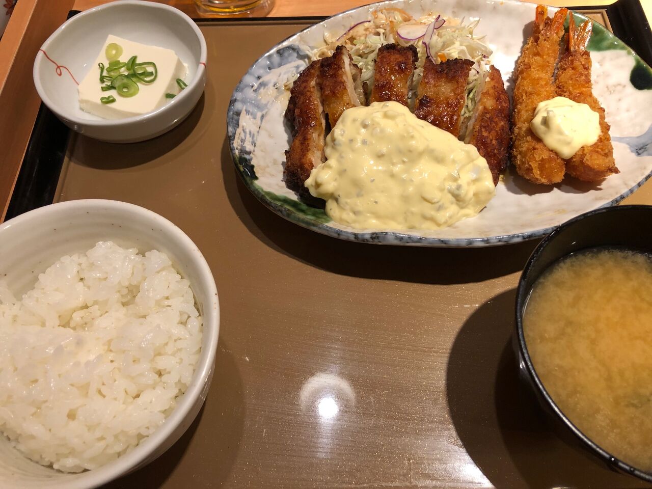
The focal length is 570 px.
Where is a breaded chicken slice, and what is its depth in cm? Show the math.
Pixel: (304, 128)
Opposite edges: (300, 192), (312, 62)
Size in pixels = √((312 − 300)² + (192 − 62)²) = 131 px
Actual size ≈ 7.7 cm
Depth = focal length × actual size / size in pixels = 570 × 7.7 / 131 = 33.5 cm
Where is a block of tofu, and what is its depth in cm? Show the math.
Pixel: (145, 90)
Opposite edges: (80, 102), (182, 62)
Size in pixels = √((182 − 80)² + (102 − 62)²) = 110 px
Actual size ≈ 7.1 cm
Depth = focal length × actual size / size in pixels = 570 × 7.1 / 110 = 36.8 cm
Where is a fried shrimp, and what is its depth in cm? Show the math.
Pixel: (534, 93)
Opposite edges: (531, 180), (543, 6)
Size in pixels = √((543 − 531)² + (180 − 6)²) = 174 px
Actual size ≈ 10.7 cm
Depth = focal length × actual size / size in pixels = 570 × 10.7 / 174 = 35.1 cm
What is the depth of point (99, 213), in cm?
25.9
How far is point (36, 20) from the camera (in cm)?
38.6
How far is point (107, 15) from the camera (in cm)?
39.3
